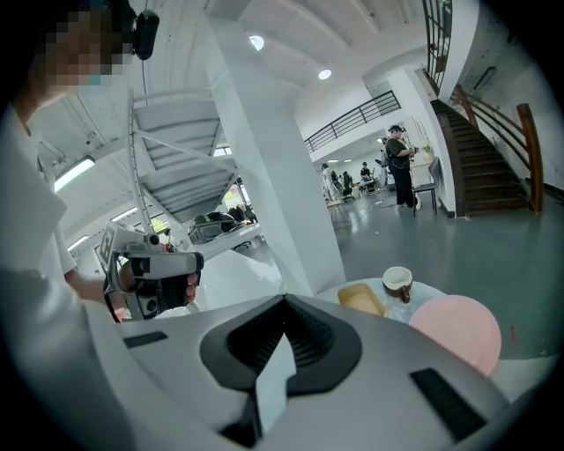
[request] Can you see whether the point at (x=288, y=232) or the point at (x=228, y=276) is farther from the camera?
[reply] the point at (x=228, y=276)
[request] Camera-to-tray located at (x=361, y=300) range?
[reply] 39.0 cm
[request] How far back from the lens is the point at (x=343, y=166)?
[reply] 492.7 cm
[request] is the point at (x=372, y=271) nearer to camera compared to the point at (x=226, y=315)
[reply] no
